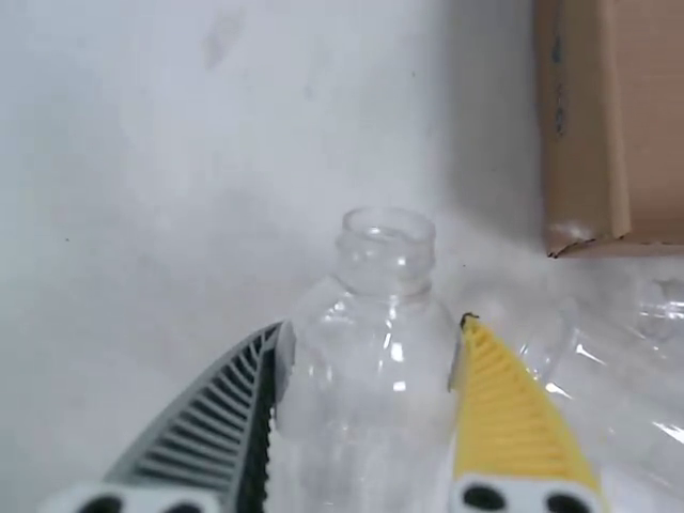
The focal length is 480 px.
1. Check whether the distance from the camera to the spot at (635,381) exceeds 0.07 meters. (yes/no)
Yes
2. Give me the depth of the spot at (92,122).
The spot at (92,122) sits about 0.202 meters away.
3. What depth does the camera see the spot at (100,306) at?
About 0.190 meters.
